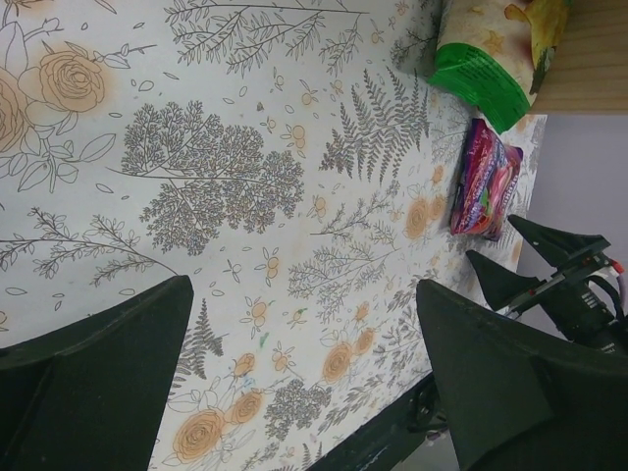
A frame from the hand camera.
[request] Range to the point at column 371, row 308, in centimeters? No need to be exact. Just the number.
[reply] 39
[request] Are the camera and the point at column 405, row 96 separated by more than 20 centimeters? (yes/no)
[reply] yes
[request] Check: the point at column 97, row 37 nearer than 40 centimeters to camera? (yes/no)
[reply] yes
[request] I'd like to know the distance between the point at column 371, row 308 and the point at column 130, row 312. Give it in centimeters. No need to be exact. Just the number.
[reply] 32
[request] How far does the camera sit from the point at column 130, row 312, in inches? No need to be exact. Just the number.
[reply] 4
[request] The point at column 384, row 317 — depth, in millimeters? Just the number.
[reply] 414
